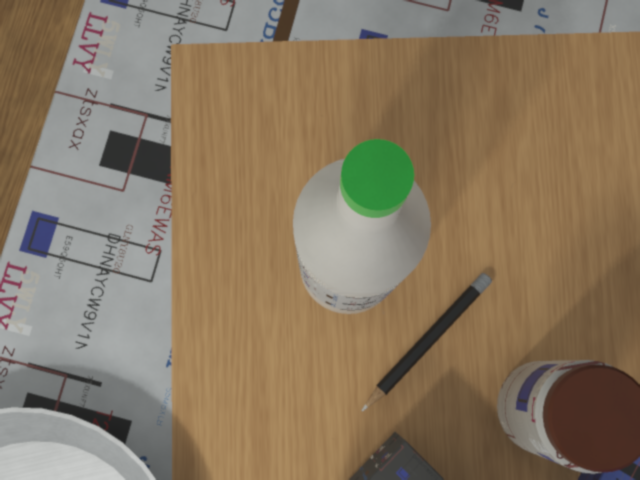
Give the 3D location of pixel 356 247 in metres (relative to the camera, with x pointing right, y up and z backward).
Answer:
(0.018, -0.004, -0.398)

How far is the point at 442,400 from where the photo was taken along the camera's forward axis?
24.02 inches

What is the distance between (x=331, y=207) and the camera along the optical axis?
395mm

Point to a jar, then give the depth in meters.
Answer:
[573, 413], 0.480 meters

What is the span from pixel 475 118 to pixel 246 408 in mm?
291

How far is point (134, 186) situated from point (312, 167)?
0.142 meters

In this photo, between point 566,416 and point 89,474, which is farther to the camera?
point 89,474

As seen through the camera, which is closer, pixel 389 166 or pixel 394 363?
pixel 389 166

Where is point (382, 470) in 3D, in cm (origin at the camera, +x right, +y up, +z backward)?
(4.1, -15.2, -53.0)

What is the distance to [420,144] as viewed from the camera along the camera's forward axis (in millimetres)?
641

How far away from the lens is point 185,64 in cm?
65.0

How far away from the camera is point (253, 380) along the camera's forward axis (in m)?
0.612

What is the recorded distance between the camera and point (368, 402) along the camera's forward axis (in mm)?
603

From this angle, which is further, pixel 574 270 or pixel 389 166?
pixel 574 270

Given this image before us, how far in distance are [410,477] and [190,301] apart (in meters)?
0.214

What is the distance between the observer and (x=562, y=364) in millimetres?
513

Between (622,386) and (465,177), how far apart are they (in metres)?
0.217

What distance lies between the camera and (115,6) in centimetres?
65.8
